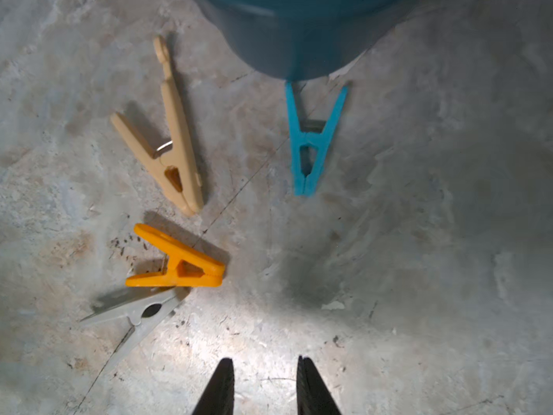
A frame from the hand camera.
Input: How far to the left or right of where the gripper is pointing is the light blue clothespin near (314, 140)? Roughly is fine.
Output: Right: 26 mm.
Input: Gripper vs the beige clothespin near (172, 168) in the camera picture: move up or move down to point straight at it?
Output: Up.
Input: How far forward must the end effector still travel before its fingertips come level with the beige clothespin near (172, 168)? Roughly is fine.
Output: 62 mm.
Input: How far does the TCP still need to travel forward to reach the level of the light blue clothespin near (314, 140)? Roughly is fine.
Output: 65 mm.
Input: How far should the hand move laterally to line up with the beige clothespin near (172, 168)? Roughly is fine.
Output: Left: 42 mm.
